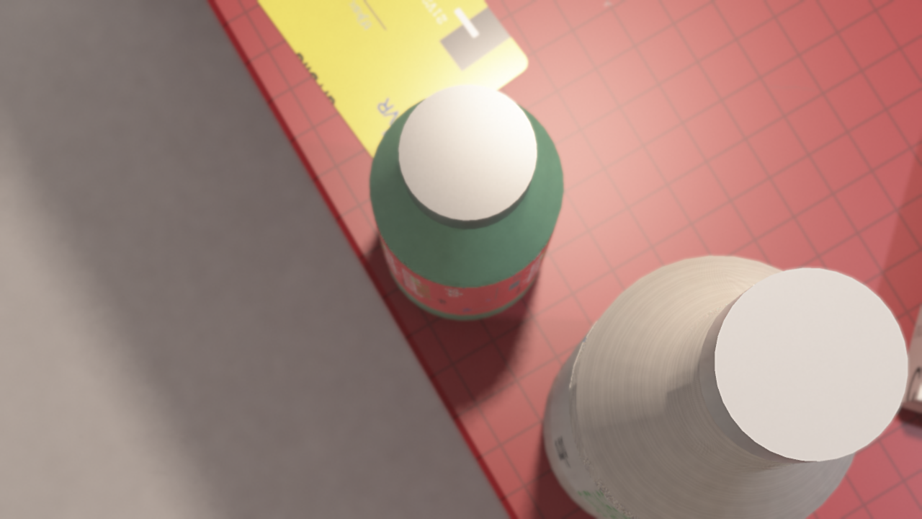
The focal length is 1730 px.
Depth ordering question: pixel 497,410 in front of the bottle located at 724,393 relative to the camera?
1. No
2. Yes
1
I need the actual distance from the bottle located at 724,393 to pixel 497,410, not the on-screen one.
1. 23.3 centimeters
2. 7.0 centimeters
3. 10.5 centimeters
4. 15.6 centimeters
1
Farther one, pixel 771,432 or pixel 305,42?
1. pixel 305,42
2. pixel 771,432
1
Need depth of pixel 819,303 from the camera.
1. 27.0 centimeters
2. 43.3 centimeters
1
